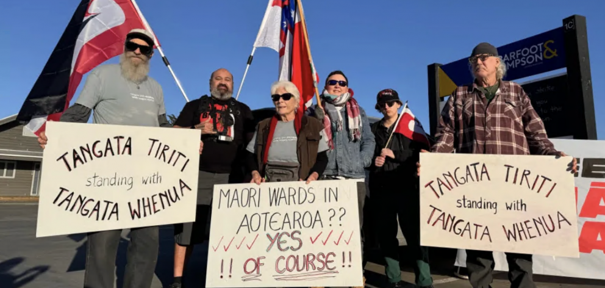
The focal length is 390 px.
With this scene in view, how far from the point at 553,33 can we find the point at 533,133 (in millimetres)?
2628

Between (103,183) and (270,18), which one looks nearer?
(103,183)

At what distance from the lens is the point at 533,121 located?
281cm

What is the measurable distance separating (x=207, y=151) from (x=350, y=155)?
1266 millimetres

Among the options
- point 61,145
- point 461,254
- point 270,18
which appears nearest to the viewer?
point 61,145

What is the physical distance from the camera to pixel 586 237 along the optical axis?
3797mm

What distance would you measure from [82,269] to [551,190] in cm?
474

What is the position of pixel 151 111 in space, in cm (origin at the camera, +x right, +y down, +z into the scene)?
(-111, -24, 285)

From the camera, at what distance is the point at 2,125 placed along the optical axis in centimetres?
2159

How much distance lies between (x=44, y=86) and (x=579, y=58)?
5755 mm

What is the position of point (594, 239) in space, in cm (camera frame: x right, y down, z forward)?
(285, 93, 378)

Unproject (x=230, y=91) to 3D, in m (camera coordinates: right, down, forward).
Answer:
(-0.67, -0.49, 3.61)

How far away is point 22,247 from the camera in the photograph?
5.84 meters

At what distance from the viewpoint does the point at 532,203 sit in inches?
103

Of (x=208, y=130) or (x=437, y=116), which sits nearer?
(x=208, y=130)

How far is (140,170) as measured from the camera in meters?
2.70

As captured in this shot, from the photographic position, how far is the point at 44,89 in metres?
3.93

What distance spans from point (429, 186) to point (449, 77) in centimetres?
391

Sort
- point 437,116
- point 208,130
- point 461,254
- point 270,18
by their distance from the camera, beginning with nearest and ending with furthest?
point 208,130
point 461,254
point 270,18
point 437,116

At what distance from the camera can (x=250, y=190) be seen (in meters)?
2.92

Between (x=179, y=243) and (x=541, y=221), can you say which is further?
(x=179, y=243)

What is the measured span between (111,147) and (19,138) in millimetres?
24654

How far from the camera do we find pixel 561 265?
3.86 m
